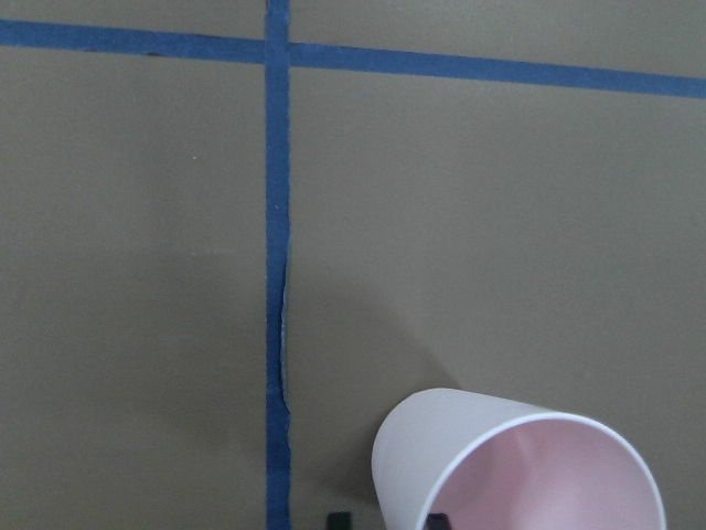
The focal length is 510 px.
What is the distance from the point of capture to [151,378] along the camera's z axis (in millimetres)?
212

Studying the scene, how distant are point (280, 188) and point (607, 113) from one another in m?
0.170

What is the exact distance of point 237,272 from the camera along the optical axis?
219 millimetres

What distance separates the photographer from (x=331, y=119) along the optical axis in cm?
22.7

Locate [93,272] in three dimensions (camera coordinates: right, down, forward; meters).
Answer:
(-0.105, 0.002, 0.207)

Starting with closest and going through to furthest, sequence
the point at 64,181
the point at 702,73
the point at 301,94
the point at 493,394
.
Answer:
the point at 64,181 → the point at 301,94 → the point at 493,394 → the point at 702,73

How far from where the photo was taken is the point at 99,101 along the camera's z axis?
0.678ft

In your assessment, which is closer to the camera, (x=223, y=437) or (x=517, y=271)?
(x=223, y=437)

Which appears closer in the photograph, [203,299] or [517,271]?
[203,299]

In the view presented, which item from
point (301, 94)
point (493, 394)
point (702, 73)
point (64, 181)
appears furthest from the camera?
point (702, 73)

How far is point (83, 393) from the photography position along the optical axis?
20.7 centimetres

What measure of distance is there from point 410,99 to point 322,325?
0.110 meters

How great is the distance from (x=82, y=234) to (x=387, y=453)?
15.0cm

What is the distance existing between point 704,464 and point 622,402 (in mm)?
66

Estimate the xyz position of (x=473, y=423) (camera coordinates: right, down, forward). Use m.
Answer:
(0.042, 0.054, 0.178)

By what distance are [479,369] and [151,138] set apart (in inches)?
7.04

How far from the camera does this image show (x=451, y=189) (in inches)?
9.48

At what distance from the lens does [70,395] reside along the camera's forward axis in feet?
0.676

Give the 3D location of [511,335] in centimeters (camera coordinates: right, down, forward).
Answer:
(7.6, 3.2, 24.9)

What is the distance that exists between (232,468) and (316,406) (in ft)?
0.143

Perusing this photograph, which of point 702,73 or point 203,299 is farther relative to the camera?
point 702,73

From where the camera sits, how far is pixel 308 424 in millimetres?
226

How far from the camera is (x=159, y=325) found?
21.3 centimetres
